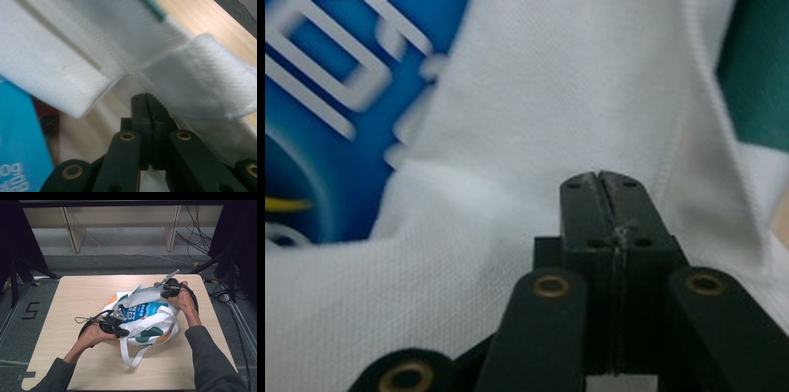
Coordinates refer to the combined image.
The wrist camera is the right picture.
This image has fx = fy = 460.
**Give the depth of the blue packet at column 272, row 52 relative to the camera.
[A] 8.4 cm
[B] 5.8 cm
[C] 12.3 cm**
[C]

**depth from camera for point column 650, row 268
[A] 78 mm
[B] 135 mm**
[A]

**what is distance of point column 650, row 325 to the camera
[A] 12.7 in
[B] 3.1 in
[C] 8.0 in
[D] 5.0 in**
[B]

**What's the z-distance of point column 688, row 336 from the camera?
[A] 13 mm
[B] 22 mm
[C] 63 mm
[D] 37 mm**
[C]

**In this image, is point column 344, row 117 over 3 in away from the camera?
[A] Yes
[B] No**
[A]

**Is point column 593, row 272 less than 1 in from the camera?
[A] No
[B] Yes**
[A]

